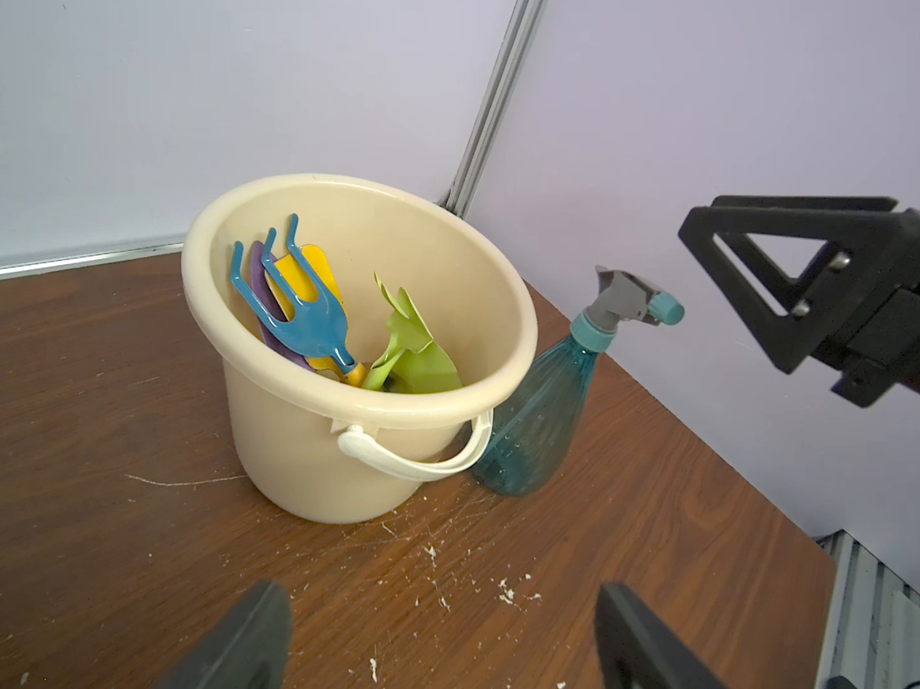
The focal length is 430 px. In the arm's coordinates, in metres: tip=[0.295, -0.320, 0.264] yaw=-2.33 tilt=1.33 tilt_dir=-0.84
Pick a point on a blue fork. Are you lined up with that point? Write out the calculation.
Blue fork: at (314, 332)
Going straight down, the gripper lands: below the picture
Gap right in the picture ≈ -0.052 m
Gap up in the picture ≈ 0.194 m
Picture right, in the arm's axes = (cos(yaw), sin(yaw)) = (cos(-2.33), sin(-2.33)) = (-0.688, -0.725)
Picture up, in the arm's axes = (-sin(yaw), cos(yaw)) = (0.725, -0.688)
Move = gap right × picture right + gap up × picture up = -0.052 × (-0.688, -0.725) + 0.194 × (0.725, -0.688) = (0.176, -0.096) m
New position = tip + move = (0.295, -0.320) + (0.176, -0.096) = (0.471, -0.416) m
Length of the move = √(0.176² + (-0.096)²) = 0.200 m
Lined up (within 0.02 m)? 0.200 ≥ 0.02, so no
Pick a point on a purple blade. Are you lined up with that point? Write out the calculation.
Purple blade: at (258, 285)
Going straight down, the gripper lands: below the picture
Gap right in the picture ≈ -0.090 m
Gap up in the picture ≈ 0.193 m
Picture right, in the arm's axes = (cos(yaw), sin(yaw)) = (cos(-2.33), sin(-2.33)) = (-0.688, -0.725)
Picture up, in the arm's axes = (-sin(yaw), cos(yaw)) = (0.725, -0.688)
Move = gap right × picture right + gap up × picture up = -0.090 × (-0.688, -0.725) + 0.193 × (0.725, -0.688) = (0.202, -0.068) m
New position = tip + move = (0.295, -0.320) + (0.202, -0.068) = (0.497, -0.388) m
Length of the move = √(0.202² + (-0.068)²) = 0.213 m
Lined up (within 0.02 m)? 0.213 ≥ 0.02, so no
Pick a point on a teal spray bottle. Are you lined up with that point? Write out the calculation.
Teal spray bottle: at (540, 412)
Going straight down, the gripper lands: below the picture
Gap right in the picture ≈ 0.132 m
Gap up in the picture ≈ 0.187 m
Picture right, in the arm's axes = (cos(yaw), sin(yaw)) = (cos(-2.33), sin(-2.33)) = (-0.688, -0.725)
Picture up, in the arm's axes = (-sin(yaw), cos(yaw)) = (0.725, -0.688)
Move = gap right × picture right + gap up × picture up = 0.132 × (-0.688, -0.725) + 0.187 × (0.725, -0.688) = (0.045, -0.224) m
New position = tip + move = (0.295, -0.320) + (0.045, -0.224) = (0.340, -0.544) m
Length of the move = √(0.045² + (-0.224)²) = 0.228 m
Lined up (within 0.02 m)? 0.228 ≥ 0.02, so no
